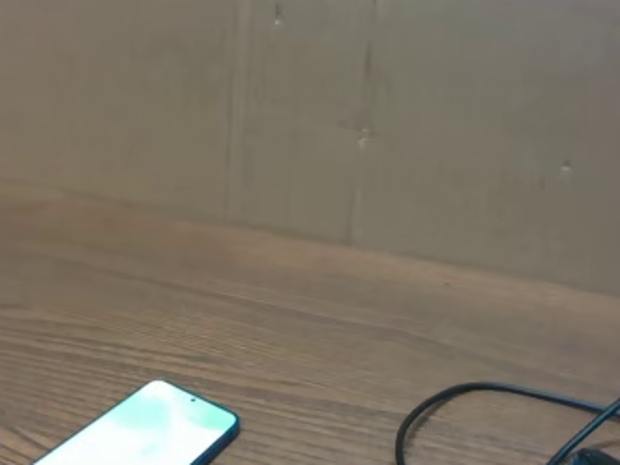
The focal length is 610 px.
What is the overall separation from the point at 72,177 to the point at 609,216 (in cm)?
61.0

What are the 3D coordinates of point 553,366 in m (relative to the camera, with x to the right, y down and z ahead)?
(0.185, 0.102, 0.472)

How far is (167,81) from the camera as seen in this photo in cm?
67.7

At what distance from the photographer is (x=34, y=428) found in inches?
14.25

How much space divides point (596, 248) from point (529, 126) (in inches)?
5.20

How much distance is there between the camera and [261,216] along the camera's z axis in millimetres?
691

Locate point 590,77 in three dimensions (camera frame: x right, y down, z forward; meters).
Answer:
(0.243, -0.134, 0.547)

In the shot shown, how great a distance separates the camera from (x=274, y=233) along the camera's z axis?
681 mm

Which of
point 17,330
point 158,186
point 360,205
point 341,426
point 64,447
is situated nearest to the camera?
point 64,447

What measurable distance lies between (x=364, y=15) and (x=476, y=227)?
233 millimetres

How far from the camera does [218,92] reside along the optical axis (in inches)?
26.03

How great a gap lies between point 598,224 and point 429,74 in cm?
21.0

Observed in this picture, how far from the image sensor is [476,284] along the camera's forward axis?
0.596 metres

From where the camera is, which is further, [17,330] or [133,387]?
[17,330]

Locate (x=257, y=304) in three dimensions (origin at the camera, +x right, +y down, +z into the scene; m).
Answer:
(-0.046, 0.063, 0.527)

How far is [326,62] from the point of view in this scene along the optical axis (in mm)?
615

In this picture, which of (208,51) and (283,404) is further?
(208,51)

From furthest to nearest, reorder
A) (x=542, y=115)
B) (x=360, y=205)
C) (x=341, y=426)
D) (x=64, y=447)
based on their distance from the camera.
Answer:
(x=360, y=205) → (x=542, y=115) → (x=341, y=426) → (x=64, y=447)

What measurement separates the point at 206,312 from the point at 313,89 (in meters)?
0.260

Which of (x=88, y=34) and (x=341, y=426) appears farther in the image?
(x=88, y=34)

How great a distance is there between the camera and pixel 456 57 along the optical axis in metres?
0.577

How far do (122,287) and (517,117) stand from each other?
393 millimetres

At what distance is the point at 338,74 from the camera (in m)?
0.615
